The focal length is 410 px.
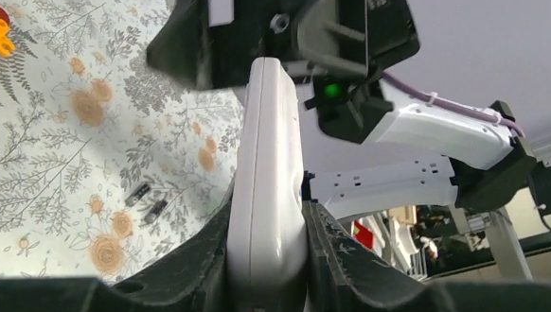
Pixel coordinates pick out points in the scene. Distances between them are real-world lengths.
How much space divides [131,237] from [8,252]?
0.448 feet

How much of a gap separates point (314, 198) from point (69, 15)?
0.39 metres

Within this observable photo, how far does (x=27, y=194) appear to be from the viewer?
37.5cm

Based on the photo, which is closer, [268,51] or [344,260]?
[344,260]

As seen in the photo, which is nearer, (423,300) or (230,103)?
(423,300)

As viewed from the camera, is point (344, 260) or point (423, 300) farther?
point (344, 260)

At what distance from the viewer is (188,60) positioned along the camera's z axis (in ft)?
0.89

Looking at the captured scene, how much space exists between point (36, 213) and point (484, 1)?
754mm

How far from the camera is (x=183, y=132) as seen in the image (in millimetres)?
631

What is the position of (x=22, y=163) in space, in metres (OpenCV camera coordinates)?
(-0.237, 0.007, 0.382)

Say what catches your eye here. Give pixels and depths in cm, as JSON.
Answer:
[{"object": "remote control", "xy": [268, 203], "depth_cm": 10.8}]

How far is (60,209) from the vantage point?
1.303 feet

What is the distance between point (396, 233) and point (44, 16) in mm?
1343

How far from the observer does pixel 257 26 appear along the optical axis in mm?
300

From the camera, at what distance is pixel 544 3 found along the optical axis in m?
0.70

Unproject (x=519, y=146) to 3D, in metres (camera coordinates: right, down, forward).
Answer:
(0.284, -0.012, 0.465)

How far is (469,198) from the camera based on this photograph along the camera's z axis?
1.705ft

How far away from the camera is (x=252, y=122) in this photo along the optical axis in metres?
0.14
